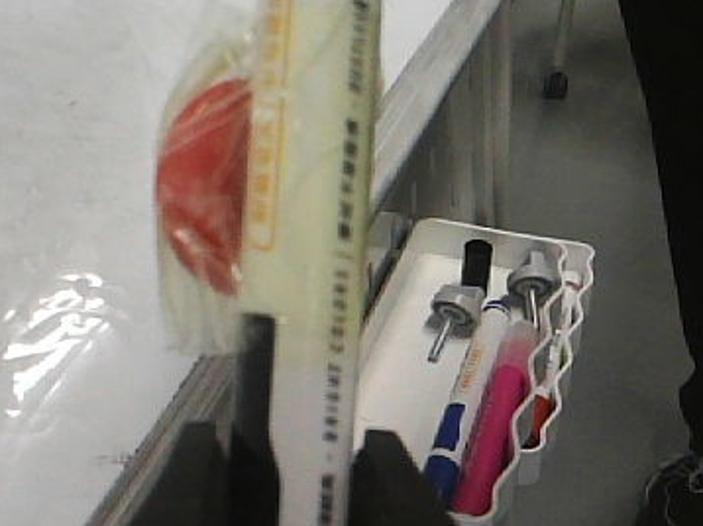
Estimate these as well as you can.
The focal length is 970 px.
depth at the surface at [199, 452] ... 103 mm
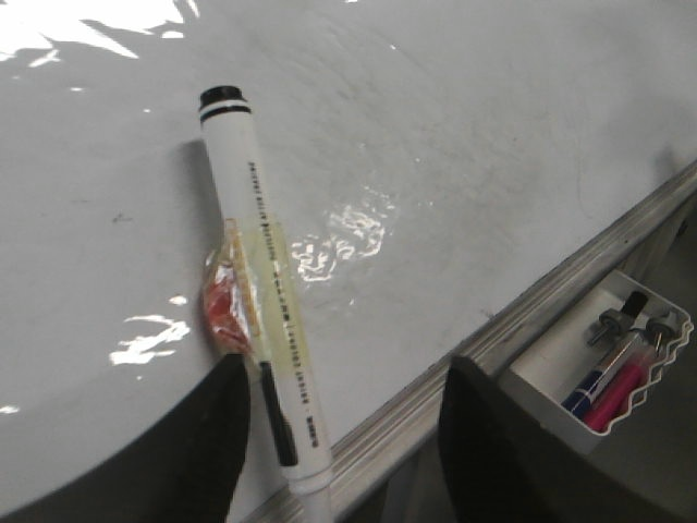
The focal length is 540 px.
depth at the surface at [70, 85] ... 165 mm
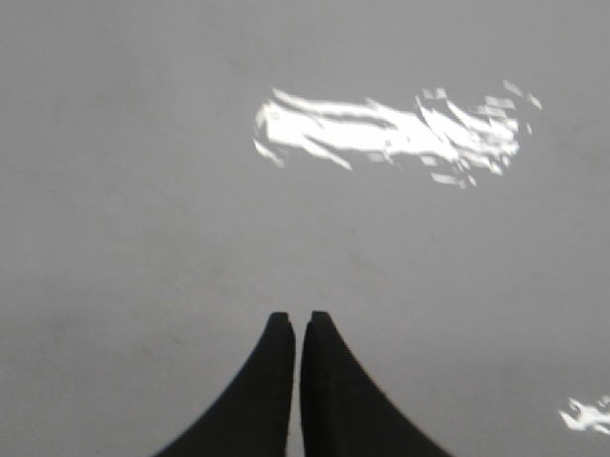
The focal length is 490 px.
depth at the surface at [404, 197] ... 239 mm
